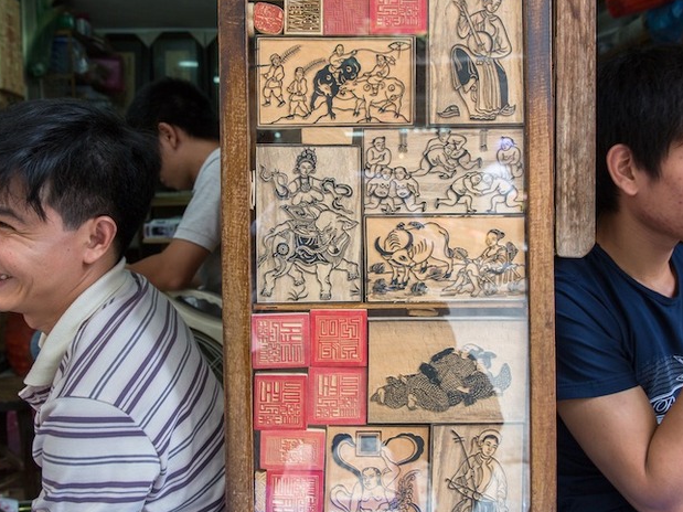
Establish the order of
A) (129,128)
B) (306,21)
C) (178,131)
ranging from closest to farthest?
(306,21) → (129,128) → (178,131)

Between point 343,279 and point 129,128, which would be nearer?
point 343,279

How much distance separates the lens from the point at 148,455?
3.57 ft

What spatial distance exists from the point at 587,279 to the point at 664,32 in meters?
3.02

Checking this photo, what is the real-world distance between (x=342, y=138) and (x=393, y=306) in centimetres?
26

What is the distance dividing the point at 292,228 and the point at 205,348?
2.14ft

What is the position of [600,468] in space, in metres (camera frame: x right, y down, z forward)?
(0.43, 0.35, 1.20)

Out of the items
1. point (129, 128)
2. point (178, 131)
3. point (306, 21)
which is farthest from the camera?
point (178, 131)

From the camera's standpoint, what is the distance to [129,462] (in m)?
1.07

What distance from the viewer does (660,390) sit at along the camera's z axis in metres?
1.30

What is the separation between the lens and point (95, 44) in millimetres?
5805

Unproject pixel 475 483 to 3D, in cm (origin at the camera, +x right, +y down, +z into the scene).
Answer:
(20, 35, 112)

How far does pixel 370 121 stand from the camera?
110 centimetres

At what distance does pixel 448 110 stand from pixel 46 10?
5033 millimetres

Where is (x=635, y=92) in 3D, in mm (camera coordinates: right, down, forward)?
(517, -289, 1275)

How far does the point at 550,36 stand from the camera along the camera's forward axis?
1085 millimetres

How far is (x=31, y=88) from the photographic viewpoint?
534 cm

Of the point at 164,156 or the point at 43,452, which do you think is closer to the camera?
the point at 43,452

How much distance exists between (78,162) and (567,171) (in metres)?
0.79

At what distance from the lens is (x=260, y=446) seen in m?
1.11

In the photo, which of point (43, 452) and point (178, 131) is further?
point (178, 131)

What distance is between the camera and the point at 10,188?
1185mm

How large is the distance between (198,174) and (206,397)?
1.55m
